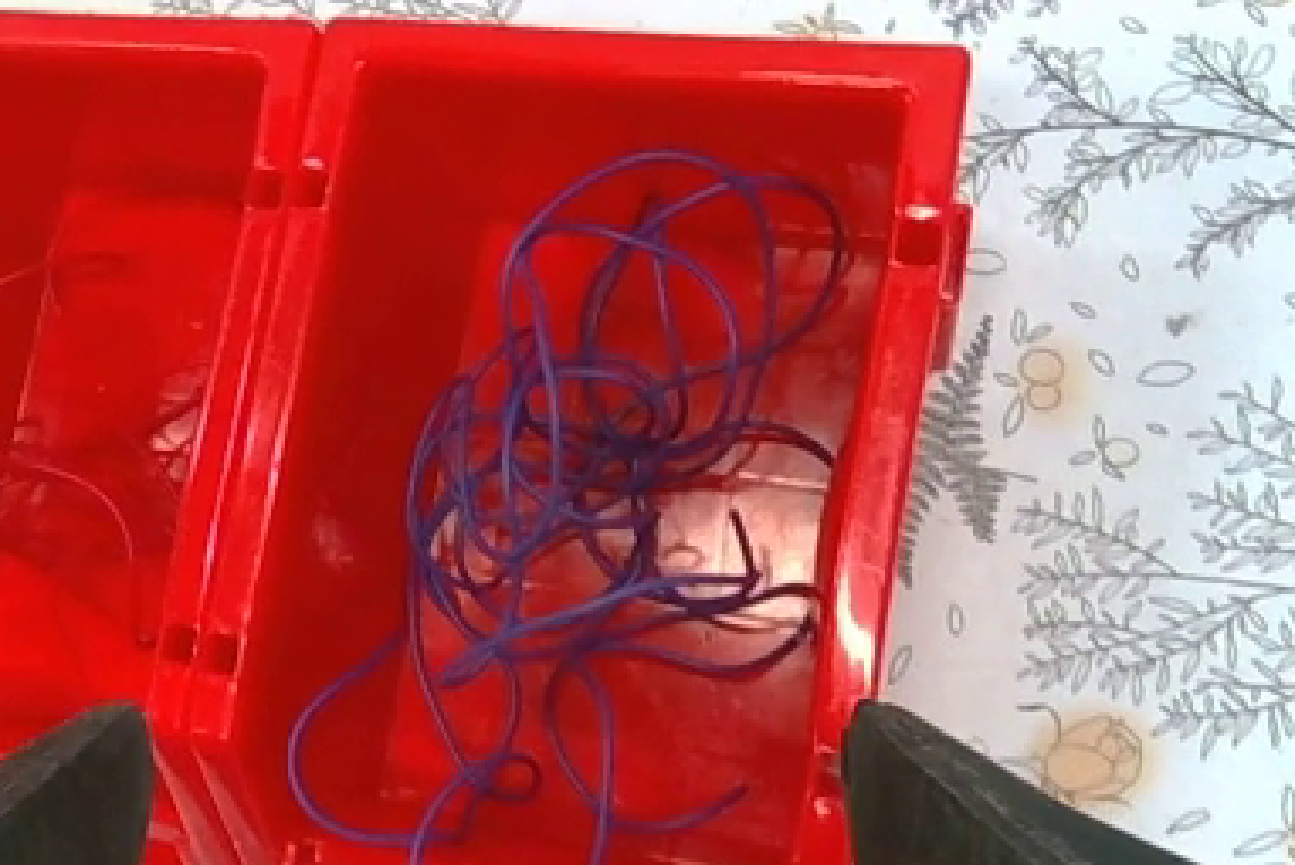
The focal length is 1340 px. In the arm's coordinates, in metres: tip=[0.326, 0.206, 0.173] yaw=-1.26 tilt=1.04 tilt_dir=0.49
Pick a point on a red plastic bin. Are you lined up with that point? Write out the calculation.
Red plastic bin: at (35, 208)
Where the gripper would land if it went straight down: (706, 744)
Error right in the image ≈ -0.168 m
Error up in the image ≈ 0.136 m
Image right, in the arm's axes = (cos(yaw), sin(yaw)) = (cos(-1.26), sin(-1.26)) = (0.306, -0.952)
Image up, in the arm's axes = (-sin(yaw), cos(yaw)) = (0.952, 0.306)
Move = error right × image right + error up × image up = -0.168 × (0.306, -0.952) + 0.136 × (0.952, 0.306) = (0.078, 0.202) m
Goal = tip + move = (0.326, 0.206) + (0.078, 0.202) = (0.404, 0.408) m
Length of the move = √(0.078² + 0.202²) = 0.217 m
Lined up (within 0.02 m)? 0.217 ≥ 0.02, so no
